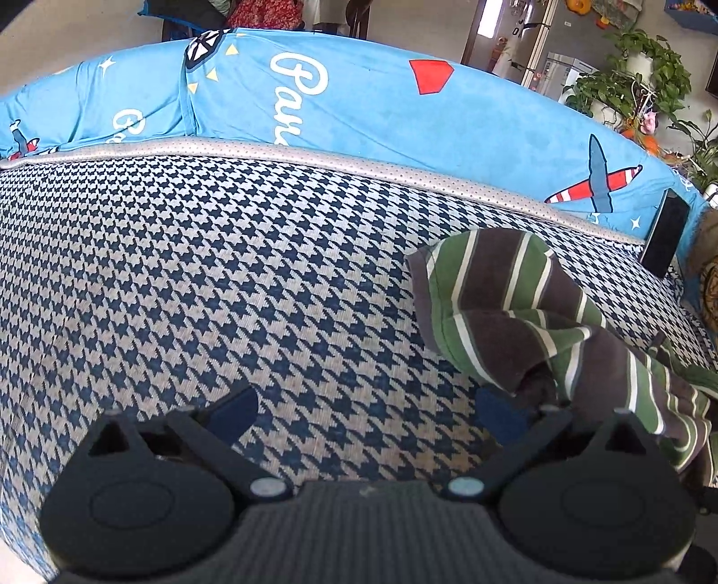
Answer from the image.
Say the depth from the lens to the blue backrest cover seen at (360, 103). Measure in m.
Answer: The depth is 0.382m.
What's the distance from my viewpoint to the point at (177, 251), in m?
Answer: Maybe 0.285m.
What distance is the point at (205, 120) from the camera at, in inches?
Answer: Somewhere near 15.2in.
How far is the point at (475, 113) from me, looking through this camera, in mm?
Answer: About 382mm.
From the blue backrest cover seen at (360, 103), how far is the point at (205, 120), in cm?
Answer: I'd say 22.4cm.
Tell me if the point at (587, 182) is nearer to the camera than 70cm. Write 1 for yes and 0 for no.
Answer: 1
